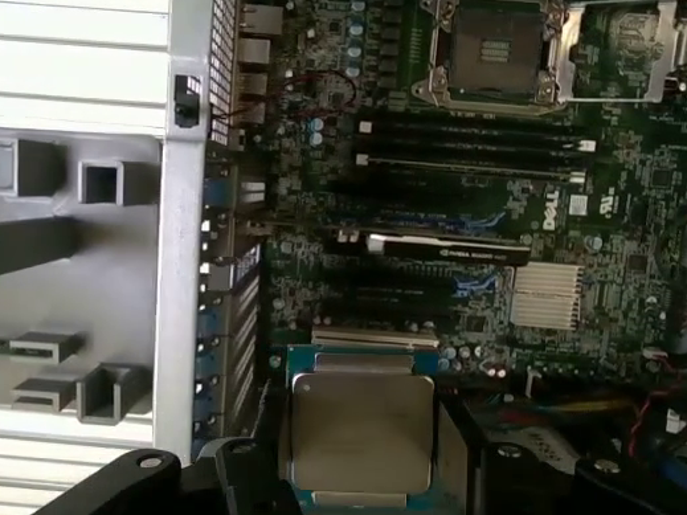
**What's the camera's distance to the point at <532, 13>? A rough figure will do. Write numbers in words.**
Thirty-four centimetres

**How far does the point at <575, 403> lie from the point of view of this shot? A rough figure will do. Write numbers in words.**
Thirty-one centimetres

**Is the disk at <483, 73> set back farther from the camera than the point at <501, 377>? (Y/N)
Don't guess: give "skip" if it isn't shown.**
skip

